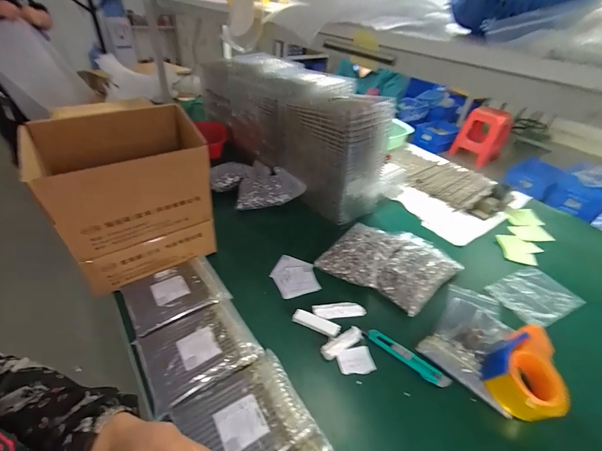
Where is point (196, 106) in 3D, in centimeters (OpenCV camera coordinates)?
(-58.1, -65.8, 160.0)

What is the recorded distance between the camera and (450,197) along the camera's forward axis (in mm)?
999

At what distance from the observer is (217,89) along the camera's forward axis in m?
1.144

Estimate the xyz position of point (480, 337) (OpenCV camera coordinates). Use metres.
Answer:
(0.353, 0.221, 0.605)

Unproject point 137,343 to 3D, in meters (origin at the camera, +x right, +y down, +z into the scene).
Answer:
(-0.296, 0.213, 0.527)

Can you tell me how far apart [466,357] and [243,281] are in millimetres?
733

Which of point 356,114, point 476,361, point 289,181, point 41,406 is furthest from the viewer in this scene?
point 289,181

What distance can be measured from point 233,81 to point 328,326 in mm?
874

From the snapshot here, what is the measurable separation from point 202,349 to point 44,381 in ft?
0.930

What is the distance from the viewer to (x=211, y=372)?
1.617ft

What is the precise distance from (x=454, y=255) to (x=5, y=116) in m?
2.516

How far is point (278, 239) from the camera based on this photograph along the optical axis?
3.415ft

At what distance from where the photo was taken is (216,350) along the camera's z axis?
20.58 inches

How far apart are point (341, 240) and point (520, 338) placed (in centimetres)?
39.3

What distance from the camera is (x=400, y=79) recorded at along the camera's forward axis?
149.7 centimetres

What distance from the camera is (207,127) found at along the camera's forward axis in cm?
128.6

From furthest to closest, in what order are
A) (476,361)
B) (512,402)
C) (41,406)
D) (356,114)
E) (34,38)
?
1. (34,38)
2. (356,114)
3. (476,361)
4. (512,402)
5. (41,406)

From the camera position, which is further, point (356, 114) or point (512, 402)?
point (356, 114)

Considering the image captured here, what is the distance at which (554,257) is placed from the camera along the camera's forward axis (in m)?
0.867

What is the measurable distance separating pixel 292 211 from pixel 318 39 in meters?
0.536

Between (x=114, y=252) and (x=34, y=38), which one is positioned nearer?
(x=114, y=252)

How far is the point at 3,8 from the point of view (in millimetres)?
1278

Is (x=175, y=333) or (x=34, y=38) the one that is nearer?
(x=175, y=333)
